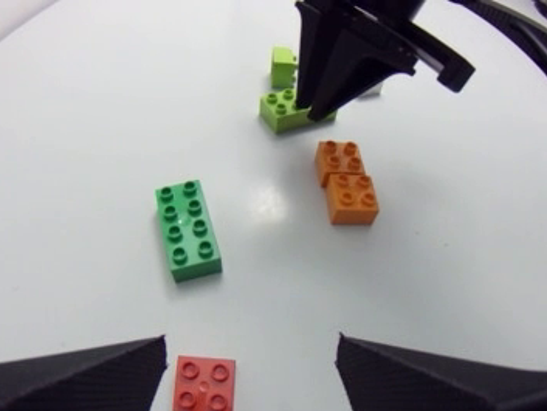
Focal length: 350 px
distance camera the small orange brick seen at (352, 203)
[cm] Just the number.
22.9

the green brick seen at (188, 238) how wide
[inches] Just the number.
1.2

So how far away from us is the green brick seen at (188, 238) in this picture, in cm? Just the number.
21.5

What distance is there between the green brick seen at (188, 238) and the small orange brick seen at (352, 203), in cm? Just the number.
11.1

